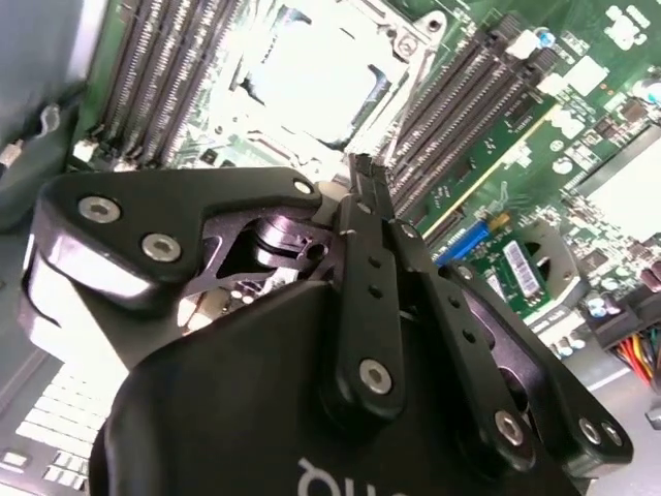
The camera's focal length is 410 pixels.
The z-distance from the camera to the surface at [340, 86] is 17.8 cm.
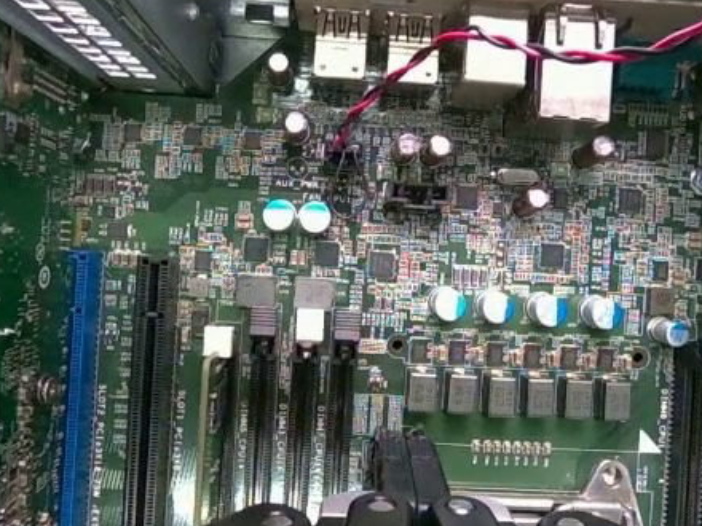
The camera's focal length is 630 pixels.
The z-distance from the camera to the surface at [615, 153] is 17.0 cm.
